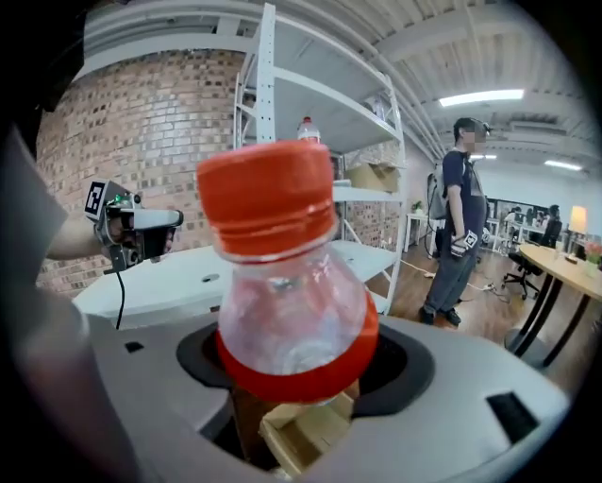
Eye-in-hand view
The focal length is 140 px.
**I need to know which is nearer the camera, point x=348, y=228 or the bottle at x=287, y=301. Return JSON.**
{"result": "bottle at x=287, y=301"}

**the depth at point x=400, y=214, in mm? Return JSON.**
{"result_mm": 885}

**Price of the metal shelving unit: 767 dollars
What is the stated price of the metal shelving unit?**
The stated price of the metal shelving unit is 767 dollars.

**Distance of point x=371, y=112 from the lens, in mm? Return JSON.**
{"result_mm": 532}

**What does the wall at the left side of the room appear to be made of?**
Brick

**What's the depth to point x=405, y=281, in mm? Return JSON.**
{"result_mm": 1548}

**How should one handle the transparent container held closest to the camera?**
It should be gripped gently around its body, so that the thin plastic is not crushed.

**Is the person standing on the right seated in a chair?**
No, the person is standing upright.

